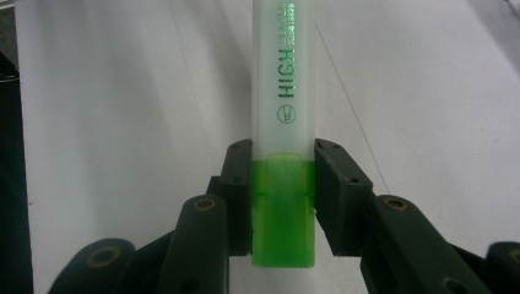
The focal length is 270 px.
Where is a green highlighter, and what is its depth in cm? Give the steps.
Location: (282, 170)
Opposite edges: (253, 133), (313, 133)
Size in pixels = 313 - 253 = 60 px
Real size ~ 1.9 cm
Distance = focal length * real size / size in pixels = 270 * 1.9 / 60 = 8.6 cm
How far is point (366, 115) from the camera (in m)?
0.164
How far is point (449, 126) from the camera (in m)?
0.161
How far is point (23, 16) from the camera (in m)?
0.185
